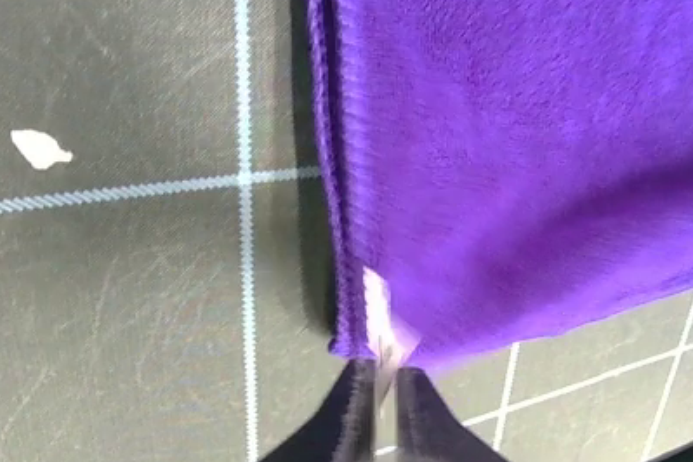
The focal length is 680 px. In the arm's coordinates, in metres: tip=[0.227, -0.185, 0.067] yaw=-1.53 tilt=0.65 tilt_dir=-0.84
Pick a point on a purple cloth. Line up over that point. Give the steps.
Purple cloth: at (608, 91)
Where the gripper would land: (282, 274)
Error right in the image ~ 0.111 m
Error up in the image ~ 0.042 m
Image right, in the arm's axes = (cos(yaw), sin(yaw)) = (cos(-1.53), sin(-1.53)) = (0.041, -0.999)
Image up, in the arm's axes = (-sin(yaw), cos(yaw)) = (0.999, 0.041)
Move = error right * image right + error up * image up = 0.111 * (0.041, -0.999) + 0.042 * (0.999, 0.041) = (0.047, -0.109) m
New position = tip + move = (0.227, -0.185) + (0.047, -0.109) = (0.274, -0.294) m
Length of the move = sqrt(0.047**2 + (-0.109)**2) = 0.119 m
Already lined up (within 0.02 m)? 0.119 >= 0.02, so no
